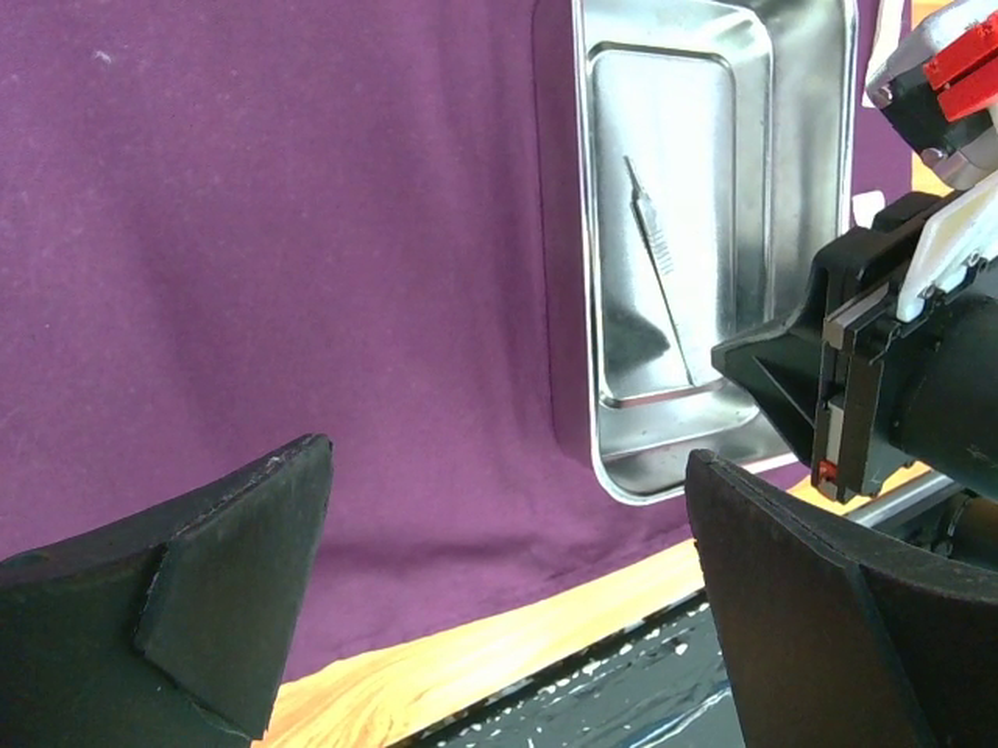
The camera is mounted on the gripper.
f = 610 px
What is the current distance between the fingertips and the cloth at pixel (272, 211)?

5.6 inches.

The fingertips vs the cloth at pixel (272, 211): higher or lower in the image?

Lower.

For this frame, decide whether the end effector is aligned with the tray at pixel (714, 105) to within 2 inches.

No.

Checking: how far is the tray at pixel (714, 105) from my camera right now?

12.3 inches.

